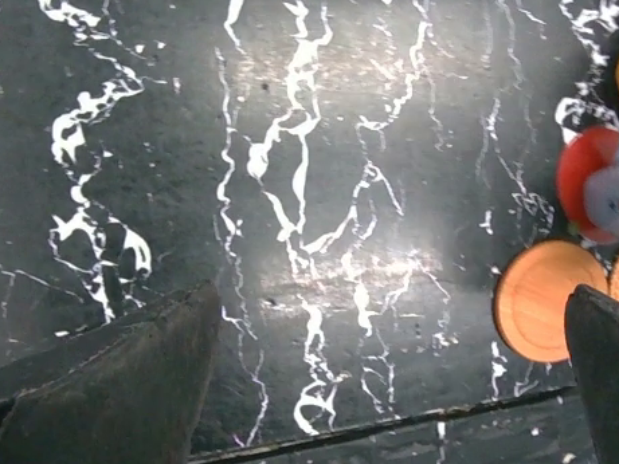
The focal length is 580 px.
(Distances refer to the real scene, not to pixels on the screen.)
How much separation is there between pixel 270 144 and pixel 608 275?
0.867ft

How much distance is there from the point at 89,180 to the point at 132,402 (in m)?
0.273

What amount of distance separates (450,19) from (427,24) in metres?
0.016

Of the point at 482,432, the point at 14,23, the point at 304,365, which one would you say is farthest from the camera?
the point at 482,432

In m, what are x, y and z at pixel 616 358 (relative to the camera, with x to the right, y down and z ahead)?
(0.060, 0.025, 0.107)

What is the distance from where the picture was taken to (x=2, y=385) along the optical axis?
0.288 feet

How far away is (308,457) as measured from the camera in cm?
40.0

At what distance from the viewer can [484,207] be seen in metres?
0.389

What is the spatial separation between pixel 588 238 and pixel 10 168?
14.72 inches

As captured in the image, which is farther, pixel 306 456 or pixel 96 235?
pixel 306 456

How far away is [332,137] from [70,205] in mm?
157

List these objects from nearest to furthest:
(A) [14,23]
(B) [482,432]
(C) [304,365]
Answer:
(A) [14,23] < (C) [304,365] < (B) [482,432]

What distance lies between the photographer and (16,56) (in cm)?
34.2

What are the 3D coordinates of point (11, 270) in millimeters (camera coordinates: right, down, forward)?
(-167, 22, 358)

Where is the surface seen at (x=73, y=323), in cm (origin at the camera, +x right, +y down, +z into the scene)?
(-13.6, 5.4, 36.6)

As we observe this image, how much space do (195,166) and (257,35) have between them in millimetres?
87

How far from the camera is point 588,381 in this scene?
0.403 feet

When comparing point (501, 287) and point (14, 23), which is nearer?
point (14, 23)

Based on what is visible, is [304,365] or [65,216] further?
[304,365]

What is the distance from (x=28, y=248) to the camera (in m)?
0.357

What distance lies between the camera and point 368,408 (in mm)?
398

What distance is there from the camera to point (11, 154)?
0.349 metres

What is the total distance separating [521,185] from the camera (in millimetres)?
390
